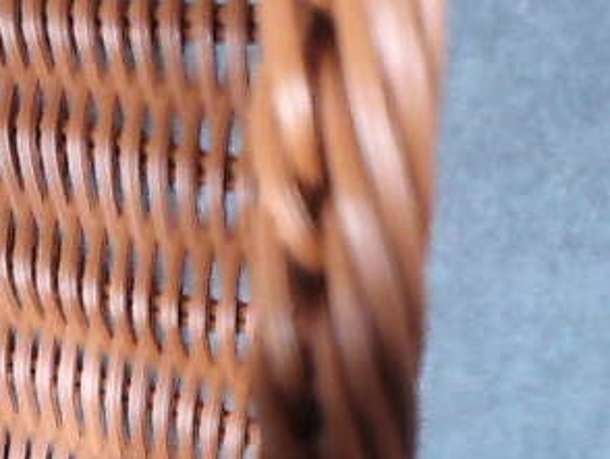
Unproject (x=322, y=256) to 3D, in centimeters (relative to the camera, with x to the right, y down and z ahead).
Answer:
(0.1, 0.2, 7.9)

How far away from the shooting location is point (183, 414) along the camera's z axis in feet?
0.548

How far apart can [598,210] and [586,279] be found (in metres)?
0.018

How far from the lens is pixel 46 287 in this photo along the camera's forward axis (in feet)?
0.578

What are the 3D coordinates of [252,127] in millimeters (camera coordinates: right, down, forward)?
(-4, -9, 80)

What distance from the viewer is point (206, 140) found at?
0.158m

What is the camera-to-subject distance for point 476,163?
241 millimetres

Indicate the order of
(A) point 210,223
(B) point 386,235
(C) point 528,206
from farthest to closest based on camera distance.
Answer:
(C) point 528,206
(A) point 210,223
(B) point 386,235

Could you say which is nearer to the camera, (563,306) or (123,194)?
(123,194)

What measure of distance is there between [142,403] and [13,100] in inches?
2.36

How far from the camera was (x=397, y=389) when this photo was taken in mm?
79

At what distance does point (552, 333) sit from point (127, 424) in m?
0.121

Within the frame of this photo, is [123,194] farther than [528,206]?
No

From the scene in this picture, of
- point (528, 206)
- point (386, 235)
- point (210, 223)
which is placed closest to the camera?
point (386, 235)

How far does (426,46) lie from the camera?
7.4cm

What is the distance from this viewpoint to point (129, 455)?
6.85 inches

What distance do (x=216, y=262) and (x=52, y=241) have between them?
0.113ft

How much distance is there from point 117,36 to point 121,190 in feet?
0.085

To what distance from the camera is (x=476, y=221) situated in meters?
0.244

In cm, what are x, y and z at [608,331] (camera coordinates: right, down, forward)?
(7.9, 2.6, 24.0)

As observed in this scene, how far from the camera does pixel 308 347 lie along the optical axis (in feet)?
0.264

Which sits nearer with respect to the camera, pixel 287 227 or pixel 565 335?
pixel 287 227
